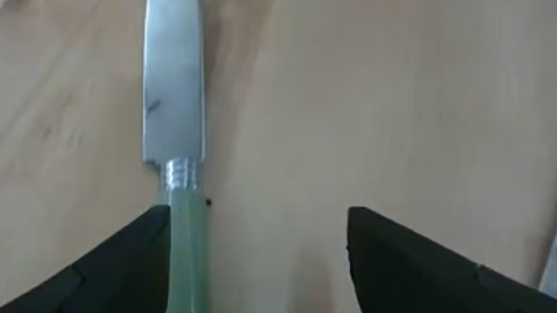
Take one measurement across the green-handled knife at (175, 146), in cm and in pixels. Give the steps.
Physical span ~ 1.8 cm
Edges: (143, 147), (204, 146)
Span in pixels = sqrt((204 - 143)**2 + (147 - 146)**2) = 61 px
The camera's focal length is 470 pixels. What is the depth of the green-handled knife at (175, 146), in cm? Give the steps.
Depth = focal length * physical span / span in pixels = 470 * 1.8 / 61 = 13.9 cm
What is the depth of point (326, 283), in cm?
12.5
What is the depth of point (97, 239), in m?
0.127
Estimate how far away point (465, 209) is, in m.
0.136
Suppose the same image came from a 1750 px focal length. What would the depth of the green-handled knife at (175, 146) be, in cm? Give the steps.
Depth = focal length * physical span / span in pixels = 1750 * 1.8 / 61 = 51.6 cm
